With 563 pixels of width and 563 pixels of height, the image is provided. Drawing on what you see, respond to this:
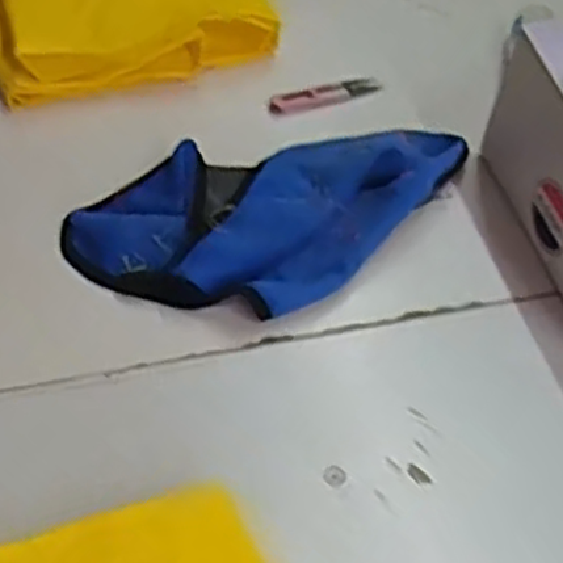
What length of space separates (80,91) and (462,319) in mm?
375

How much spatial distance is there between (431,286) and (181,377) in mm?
201

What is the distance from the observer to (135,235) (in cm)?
69.9

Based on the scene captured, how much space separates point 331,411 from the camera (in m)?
0.617

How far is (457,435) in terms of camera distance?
2.045 feet

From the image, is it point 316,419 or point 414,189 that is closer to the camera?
point 316,419

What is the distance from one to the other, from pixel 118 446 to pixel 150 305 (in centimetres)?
11.6

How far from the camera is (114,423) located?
612 millimetres

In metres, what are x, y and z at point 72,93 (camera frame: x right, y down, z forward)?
(-0.177, -0.158, 0.793)

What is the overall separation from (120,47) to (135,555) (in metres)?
0.485

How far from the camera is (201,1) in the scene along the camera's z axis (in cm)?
92.1

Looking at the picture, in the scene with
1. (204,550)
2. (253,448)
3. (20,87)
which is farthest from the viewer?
(20,87)

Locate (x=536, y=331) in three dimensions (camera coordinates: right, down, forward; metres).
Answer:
(0.183, 0.037, 0.677)

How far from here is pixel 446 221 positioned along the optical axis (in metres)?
0.742

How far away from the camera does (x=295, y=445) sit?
1.978 ft

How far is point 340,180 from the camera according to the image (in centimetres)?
71.8

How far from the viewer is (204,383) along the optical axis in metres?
0.632

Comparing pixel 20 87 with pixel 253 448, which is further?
pixel 20 87

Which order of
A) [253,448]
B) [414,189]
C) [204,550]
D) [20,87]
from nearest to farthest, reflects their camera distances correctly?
[204,550] → [253,448] → [414,189] → [20,87]

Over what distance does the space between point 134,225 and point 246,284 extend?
104mm

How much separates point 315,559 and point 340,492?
0.045 metres

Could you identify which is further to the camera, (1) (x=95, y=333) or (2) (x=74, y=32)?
(2) (x=74, y=32)

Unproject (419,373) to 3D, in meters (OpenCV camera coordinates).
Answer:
(0.095, 0.063, 0.640)
